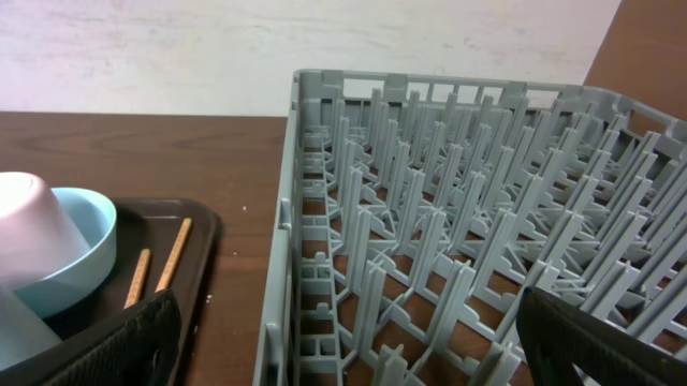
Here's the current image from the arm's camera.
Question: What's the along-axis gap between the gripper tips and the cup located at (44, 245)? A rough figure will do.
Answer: 13 cm

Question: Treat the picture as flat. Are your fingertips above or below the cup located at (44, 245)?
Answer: below

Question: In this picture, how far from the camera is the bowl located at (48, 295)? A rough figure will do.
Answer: 24 cm

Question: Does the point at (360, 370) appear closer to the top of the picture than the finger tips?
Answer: no

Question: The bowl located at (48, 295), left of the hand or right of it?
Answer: left

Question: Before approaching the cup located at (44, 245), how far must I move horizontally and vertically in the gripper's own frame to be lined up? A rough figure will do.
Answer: 21 cm to the left / 6 cm down

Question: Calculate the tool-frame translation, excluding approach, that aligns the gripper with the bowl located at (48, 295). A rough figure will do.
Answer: 21 cm to the left / 10 cm down

